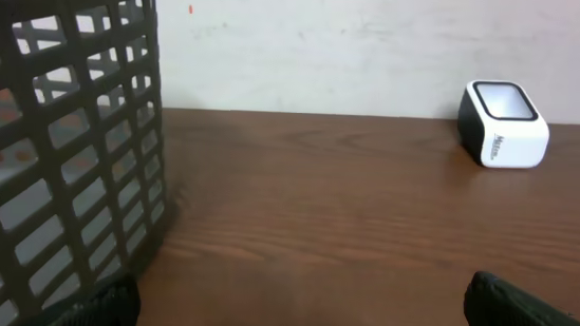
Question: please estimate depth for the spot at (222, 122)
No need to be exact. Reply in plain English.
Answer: The camera is separated from the spot at (222, 122) by 0.57 m.

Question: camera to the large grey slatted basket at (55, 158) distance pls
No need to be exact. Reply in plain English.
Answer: The photo places the large grey slatted basket at (55, 158) at a depth of 0.18 m.

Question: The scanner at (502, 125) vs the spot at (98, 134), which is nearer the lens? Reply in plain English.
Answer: Measured from the camera, the closer of the scanner at (502, 125) and the spot at (98, 134) is the spot at (98, 134).

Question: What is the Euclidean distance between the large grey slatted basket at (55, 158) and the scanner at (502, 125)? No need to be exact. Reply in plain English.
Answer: In the real scene, the large grey slatted basket at (55, 158) and the scanner at (502, 125) are separated by 0.48 m, point to point.

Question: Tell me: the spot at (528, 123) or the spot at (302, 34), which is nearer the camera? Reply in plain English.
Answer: Weighing the spot at (528, 123) against the spot at (302, 34) for camera distance, the nearer is the spot at (528, 123).

